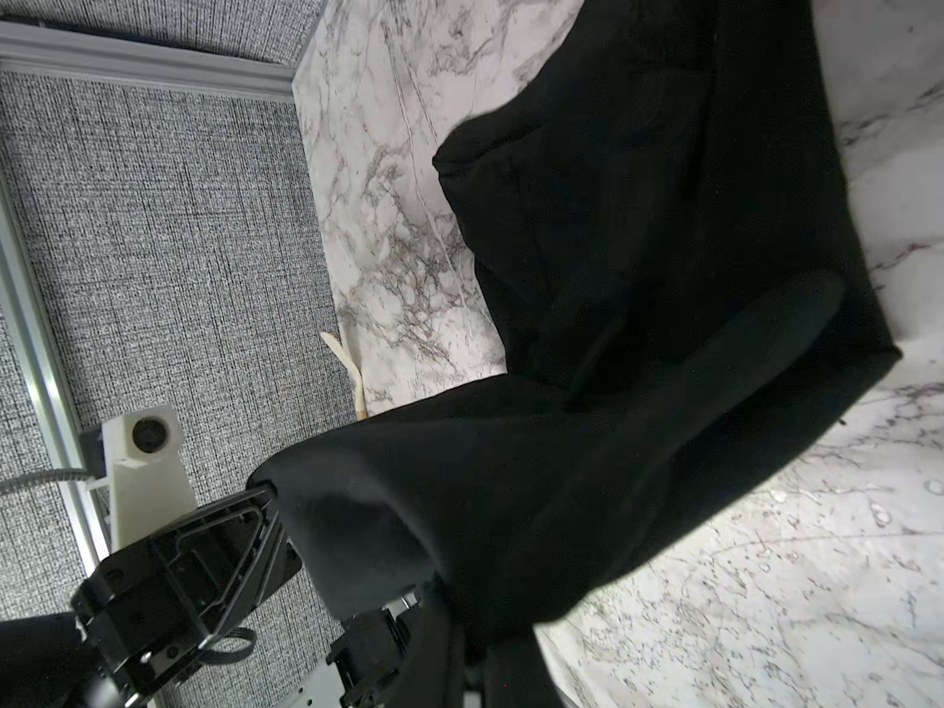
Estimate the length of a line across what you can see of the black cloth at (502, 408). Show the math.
Actual size ≈ 25.9 cm
Opposite edges: (317, 585), (825, 102)
Size in the image = √((825 − 317)² + (585 − 102)²) = 701 px
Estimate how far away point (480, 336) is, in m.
0.370
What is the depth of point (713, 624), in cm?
24.2
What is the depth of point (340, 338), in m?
0.703
